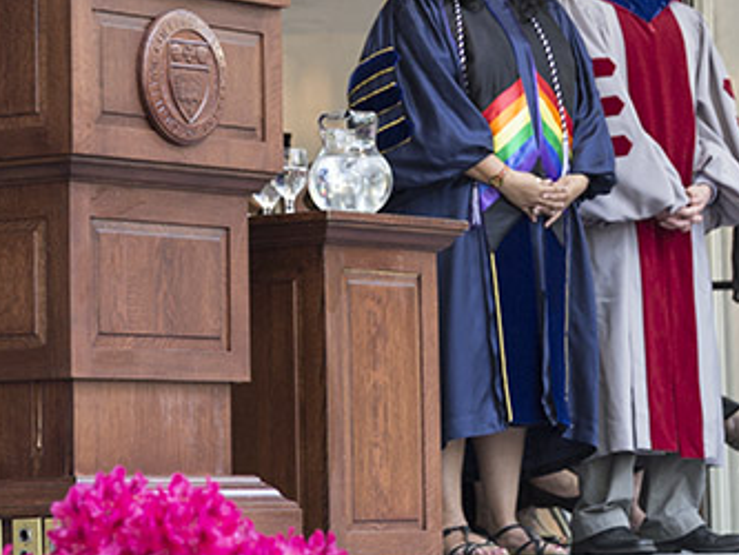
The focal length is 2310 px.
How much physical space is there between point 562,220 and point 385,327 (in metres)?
0.85

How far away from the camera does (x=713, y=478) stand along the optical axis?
7.81 meters

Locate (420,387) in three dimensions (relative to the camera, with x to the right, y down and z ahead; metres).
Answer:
(0.10, 0.20, 4.30)

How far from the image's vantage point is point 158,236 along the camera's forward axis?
3.37 meters

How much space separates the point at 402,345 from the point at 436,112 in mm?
633

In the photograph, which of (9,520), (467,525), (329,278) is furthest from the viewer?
(467,525)

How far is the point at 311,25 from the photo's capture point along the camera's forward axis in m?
8.89

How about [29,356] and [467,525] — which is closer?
[29,356]

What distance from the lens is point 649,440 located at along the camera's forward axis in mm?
5162

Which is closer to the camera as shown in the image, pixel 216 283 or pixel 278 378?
pixel 216 283

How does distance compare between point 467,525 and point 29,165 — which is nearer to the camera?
point 29,165

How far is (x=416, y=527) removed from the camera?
13.8 feet

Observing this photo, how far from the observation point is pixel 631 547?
16.4 feet

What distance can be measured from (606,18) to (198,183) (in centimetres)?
216

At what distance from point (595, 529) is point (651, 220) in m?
0.73

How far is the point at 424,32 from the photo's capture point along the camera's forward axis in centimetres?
483

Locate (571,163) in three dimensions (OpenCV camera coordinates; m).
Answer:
(0.44, -0.25, 4.97)

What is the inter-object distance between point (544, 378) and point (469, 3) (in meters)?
0.82

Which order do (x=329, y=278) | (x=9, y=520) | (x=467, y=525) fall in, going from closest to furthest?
1. (x=9, y=520)
2. (x=329, y=278)
3. (x=467, y=525)

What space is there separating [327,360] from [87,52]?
3.33ft

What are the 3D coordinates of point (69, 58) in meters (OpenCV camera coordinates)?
(-0.42, -0.30, 3.22)

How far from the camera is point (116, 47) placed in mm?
3300

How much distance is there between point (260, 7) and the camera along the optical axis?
3.51 m
